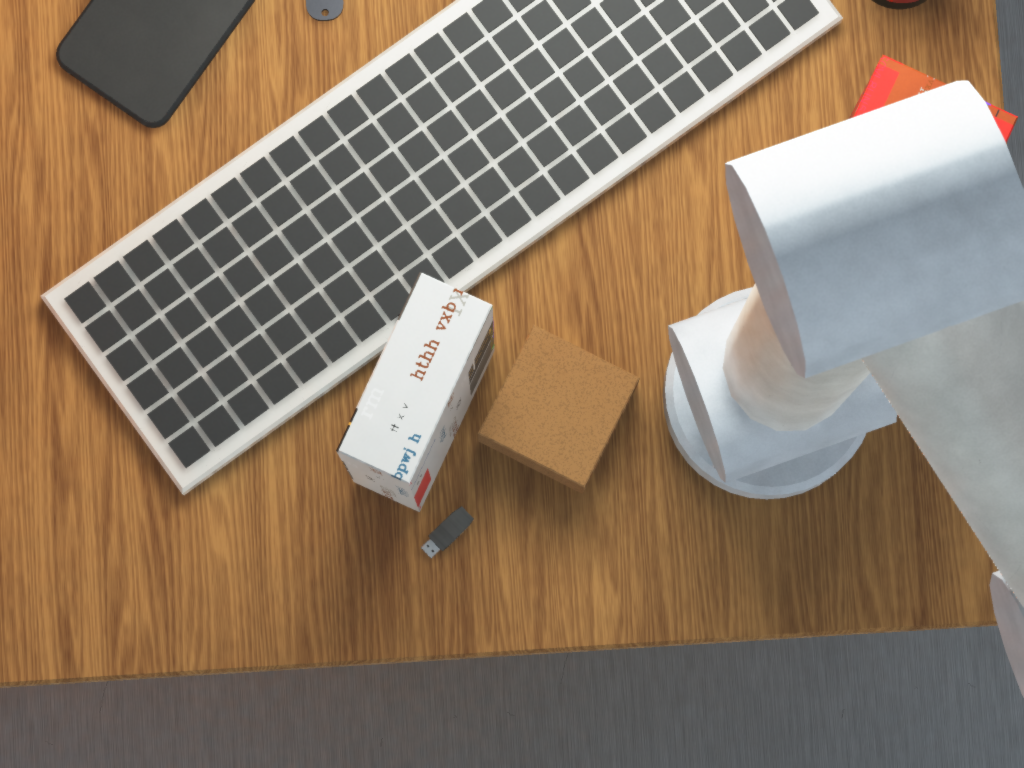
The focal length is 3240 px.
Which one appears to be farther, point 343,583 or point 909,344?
point 343,583

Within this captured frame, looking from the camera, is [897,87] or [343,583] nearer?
[897,87]

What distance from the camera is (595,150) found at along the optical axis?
1722mm

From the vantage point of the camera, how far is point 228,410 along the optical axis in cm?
170.9

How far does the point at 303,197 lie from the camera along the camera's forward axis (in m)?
1.719

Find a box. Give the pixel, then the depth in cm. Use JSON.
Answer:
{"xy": [558, 409], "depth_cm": 168.0}

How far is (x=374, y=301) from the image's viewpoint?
5.630 ft

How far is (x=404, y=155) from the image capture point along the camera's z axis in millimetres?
1722

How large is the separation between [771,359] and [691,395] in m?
0.240

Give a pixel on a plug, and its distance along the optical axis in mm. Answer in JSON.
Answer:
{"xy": [447, 532], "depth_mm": 1711}

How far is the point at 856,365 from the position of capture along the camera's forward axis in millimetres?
1331

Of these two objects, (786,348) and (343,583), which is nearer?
(786,348)

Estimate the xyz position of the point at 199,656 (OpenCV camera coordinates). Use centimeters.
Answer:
(-16.5, 14.4, 170.9)

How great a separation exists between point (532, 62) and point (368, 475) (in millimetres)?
259

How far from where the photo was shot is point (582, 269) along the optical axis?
173.2 cm

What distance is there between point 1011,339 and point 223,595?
627 millimetres

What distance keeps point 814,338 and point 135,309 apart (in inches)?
25.20

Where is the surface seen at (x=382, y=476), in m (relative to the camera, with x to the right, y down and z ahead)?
(-0.063, 0.045, 1.573)

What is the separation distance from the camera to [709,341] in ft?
5.213
